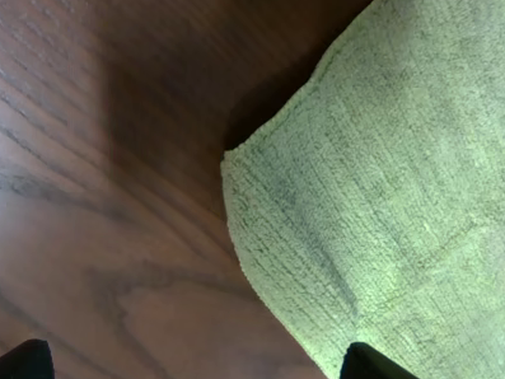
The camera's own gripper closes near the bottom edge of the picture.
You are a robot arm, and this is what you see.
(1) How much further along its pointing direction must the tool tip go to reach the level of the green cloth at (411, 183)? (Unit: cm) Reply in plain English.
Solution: The green cloth: 13.4 centimeters.
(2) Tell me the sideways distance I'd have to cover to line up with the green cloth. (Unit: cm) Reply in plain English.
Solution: That's 11.7 centimeters right.
